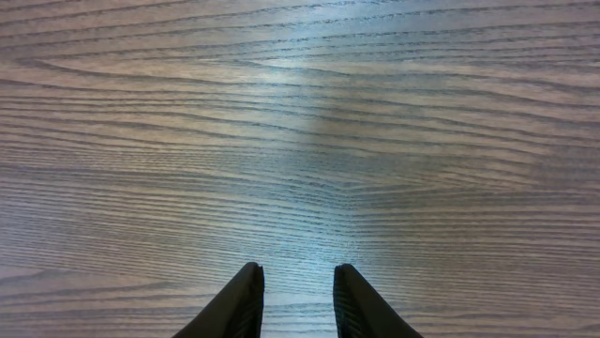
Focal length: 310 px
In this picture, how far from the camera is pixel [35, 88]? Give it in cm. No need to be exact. Approximately 20 centimeters.
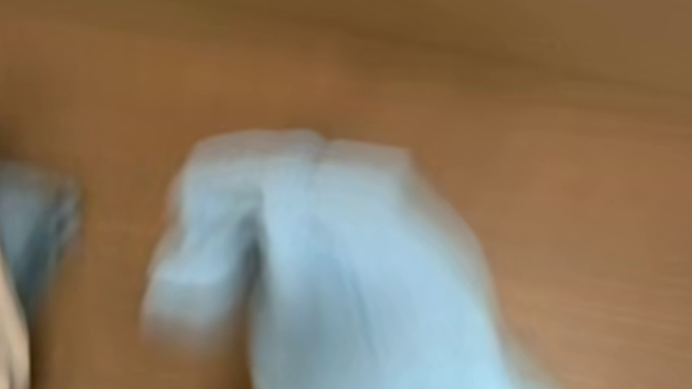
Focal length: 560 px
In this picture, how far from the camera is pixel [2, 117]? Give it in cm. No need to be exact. Approximately 37 centimeters.
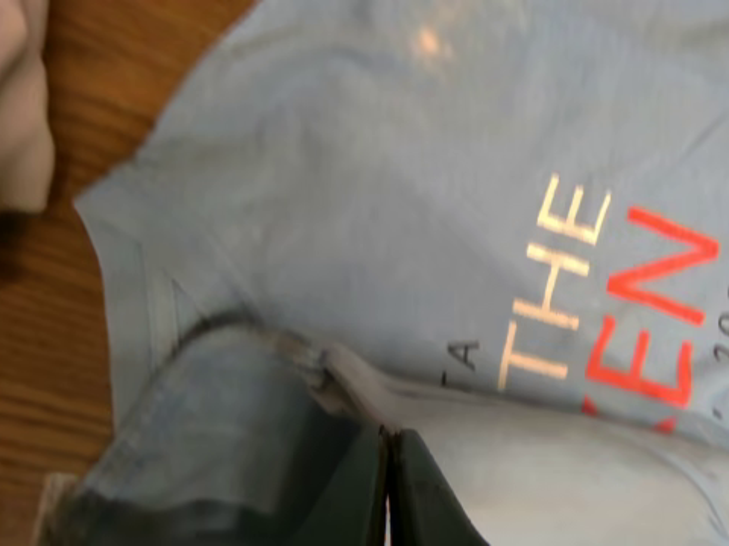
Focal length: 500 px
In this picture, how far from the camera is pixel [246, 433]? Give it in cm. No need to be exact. Approximately 19 centimeters.
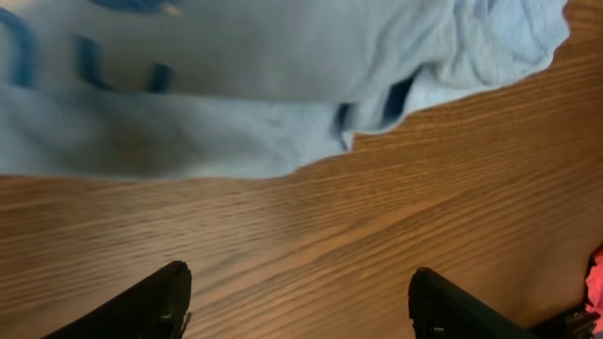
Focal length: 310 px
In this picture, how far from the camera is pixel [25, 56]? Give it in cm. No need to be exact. Approximately 10 centimeters.
